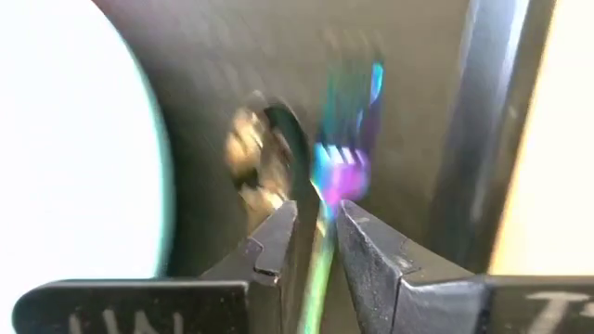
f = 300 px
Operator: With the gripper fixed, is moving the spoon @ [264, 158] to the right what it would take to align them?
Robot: yes
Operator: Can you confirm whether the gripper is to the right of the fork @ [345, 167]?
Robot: no
